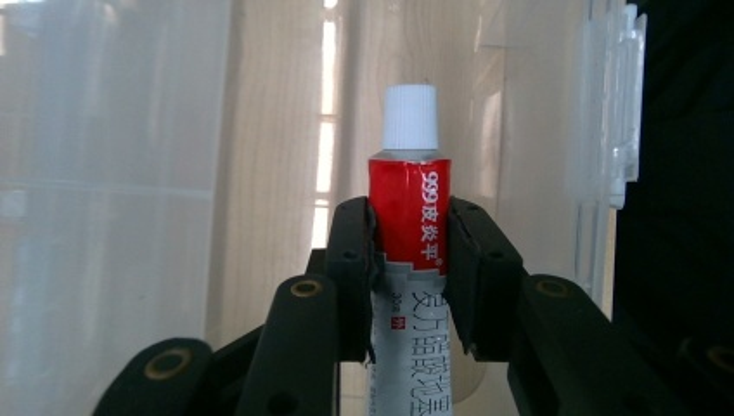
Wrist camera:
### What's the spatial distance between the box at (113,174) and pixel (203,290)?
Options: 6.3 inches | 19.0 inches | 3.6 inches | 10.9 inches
3.6 inches

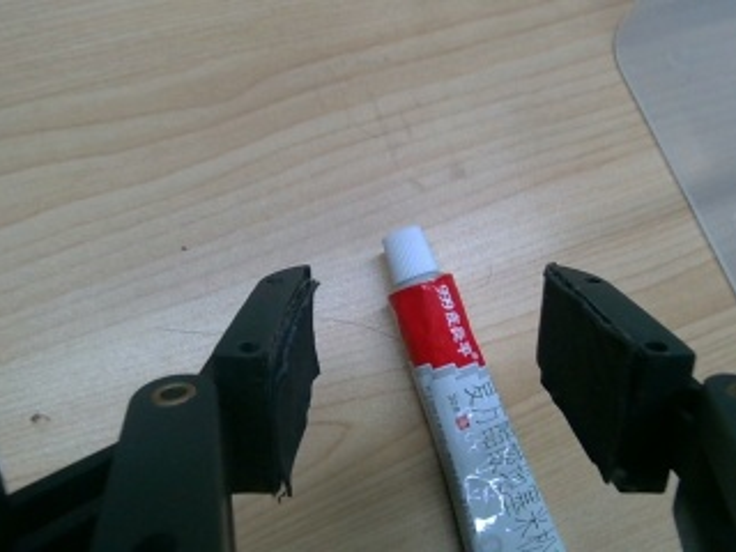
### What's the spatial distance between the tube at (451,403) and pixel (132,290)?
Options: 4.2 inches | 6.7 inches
4.2 inches

